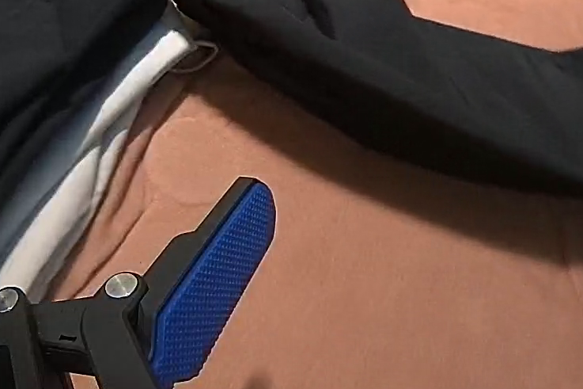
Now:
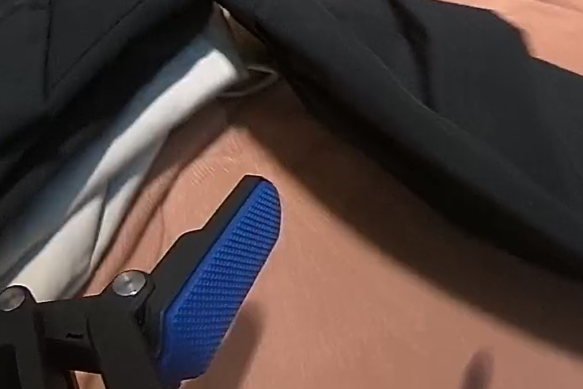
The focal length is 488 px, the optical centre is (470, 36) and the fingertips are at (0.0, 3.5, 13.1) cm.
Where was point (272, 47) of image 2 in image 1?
[217, 24]
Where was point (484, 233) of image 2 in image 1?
[393, 148]
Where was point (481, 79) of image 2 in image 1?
[378, 40]
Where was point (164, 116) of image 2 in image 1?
[141, 81]
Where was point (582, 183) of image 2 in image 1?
[472, 109]
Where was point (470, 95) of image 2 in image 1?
[371, 52]
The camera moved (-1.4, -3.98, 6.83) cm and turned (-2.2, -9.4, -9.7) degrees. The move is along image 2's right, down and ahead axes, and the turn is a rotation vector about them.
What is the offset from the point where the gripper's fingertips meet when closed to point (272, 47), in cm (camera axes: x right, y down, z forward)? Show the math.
Match in image 1: (217, 24)
Lens distortion: too large to triangulate
Depth ≈ 17.2 cm
Right of the camera ≈ -7.4 cm
Down from the camera ≈ 0.4 cm
Offset = (right, down, depth) - fingertips = (-7.4, 0.4, 17.2) - (0.0, 3.5, 13.1) = (-7.4, -3.1, 4.1) cm
If I closed now, would that point be between the fingertips? no
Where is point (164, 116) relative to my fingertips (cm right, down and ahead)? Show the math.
Match in image 1: (141, 81)
Lens distortion: too large to triangulate
Depth ≈ 14.7 cm
Right of the camera ≈ -10.8 cm
Down from the camera ≈ 2.8 cm
Offset = (right, down, depth) - fingertips = (-10.8, 2.8, 14.7) - (0.0, 3.5, 13.1) = (-10.8, -0.7, 1.6) cm
If I closed now, would that point be between the fingertips? no
